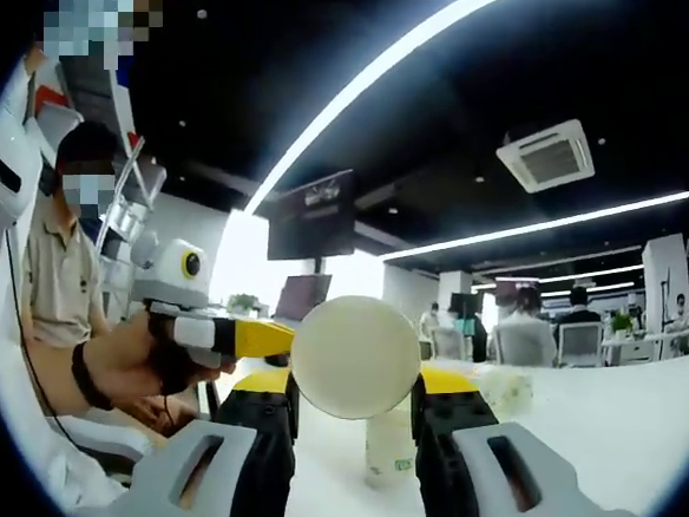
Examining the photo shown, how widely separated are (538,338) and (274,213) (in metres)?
1.74

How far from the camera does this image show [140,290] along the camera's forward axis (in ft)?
0.54

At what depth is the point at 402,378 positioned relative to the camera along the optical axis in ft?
0.28

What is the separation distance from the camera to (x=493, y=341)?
1.43 m

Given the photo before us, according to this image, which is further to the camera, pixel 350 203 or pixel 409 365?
pixel 350 203

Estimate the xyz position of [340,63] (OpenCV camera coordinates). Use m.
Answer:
(-0.050, -1.713, 1.702)

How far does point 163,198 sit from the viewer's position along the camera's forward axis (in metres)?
3.90

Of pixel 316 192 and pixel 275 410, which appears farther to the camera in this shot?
pixel 316 192

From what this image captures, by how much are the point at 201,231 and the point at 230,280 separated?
1.15 m

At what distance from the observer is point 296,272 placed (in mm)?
5128

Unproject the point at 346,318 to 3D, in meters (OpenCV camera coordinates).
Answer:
(0.001, 0.022, 0.091)

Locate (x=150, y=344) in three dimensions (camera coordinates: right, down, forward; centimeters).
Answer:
(-16.4, 7.2, 15.4)

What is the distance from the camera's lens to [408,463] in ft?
0.54

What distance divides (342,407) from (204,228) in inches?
205.57

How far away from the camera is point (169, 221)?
396.0 centimetres

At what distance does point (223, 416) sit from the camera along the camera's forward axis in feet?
0.20

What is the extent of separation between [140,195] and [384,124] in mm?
2932

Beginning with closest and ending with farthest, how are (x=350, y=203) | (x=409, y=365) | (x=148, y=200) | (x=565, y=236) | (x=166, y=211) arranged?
1. (x=409, y=365)
2. (x=350, y=203)
3. (x=148, y=200)
4. (x=565, y=236)
5. (x=166, y=211)

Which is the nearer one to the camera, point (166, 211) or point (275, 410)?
point (275, 410)

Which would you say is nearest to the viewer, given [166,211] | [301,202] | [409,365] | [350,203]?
[409,365]

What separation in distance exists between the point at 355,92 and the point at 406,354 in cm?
215.1

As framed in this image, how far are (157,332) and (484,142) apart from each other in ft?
9.49

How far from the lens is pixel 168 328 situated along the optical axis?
15.6cm
